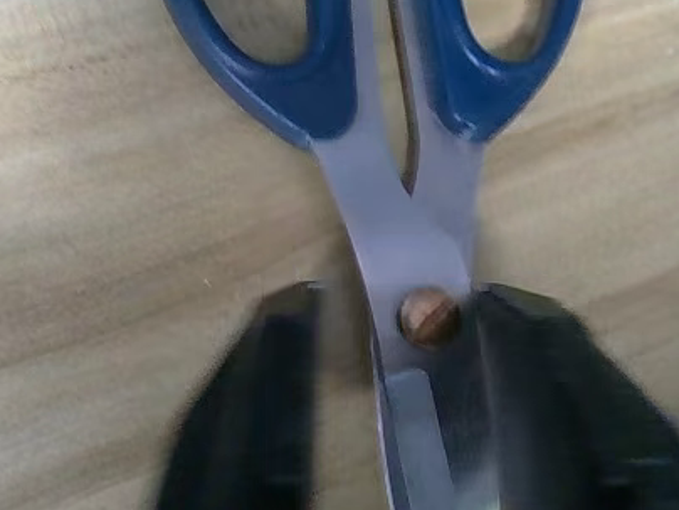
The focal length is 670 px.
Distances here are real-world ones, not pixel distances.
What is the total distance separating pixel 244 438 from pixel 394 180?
2.00 inches

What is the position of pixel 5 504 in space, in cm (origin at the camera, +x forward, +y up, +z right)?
(10.6, -4.0, -5.4)

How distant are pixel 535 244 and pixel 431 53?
0.04 meters

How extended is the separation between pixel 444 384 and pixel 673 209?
6.2cm

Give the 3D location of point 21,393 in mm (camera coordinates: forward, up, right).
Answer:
(107, -23, -52)

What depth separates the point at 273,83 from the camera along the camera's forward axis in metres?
0.11

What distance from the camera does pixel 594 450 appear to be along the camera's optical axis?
0.07 metres

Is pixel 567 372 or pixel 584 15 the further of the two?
pixel 584 15

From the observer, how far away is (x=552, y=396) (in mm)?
79

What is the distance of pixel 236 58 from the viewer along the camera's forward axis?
4.24 inches

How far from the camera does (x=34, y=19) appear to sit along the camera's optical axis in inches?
4.31

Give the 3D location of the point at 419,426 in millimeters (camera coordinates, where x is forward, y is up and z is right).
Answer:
(106, -28, 13)

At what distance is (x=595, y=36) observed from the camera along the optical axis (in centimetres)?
12.8

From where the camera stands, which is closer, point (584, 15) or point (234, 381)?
point (234, 381)

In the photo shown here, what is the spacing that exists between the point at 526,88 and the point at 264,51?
4.6cm

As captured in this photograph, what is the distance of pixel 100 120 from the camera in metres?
0.11

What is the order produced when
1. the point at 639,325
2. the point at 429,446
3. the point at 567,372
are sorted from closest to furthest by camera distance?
the point at 567,372 → the point at 429,446 → the point at 639,325

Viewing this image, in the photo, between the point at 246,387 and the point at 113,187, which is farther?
the point at 113,187

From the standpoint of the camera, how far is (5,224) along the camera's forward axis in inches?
4.25

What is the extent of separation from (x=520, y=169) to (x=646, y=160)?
0.087 ft

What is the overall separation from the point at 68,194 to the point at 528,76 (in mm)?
81

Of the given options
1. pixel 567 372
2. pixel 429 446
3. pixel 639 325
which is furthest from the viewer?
pixel 639 325

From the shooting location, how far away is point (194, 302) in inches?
4.42
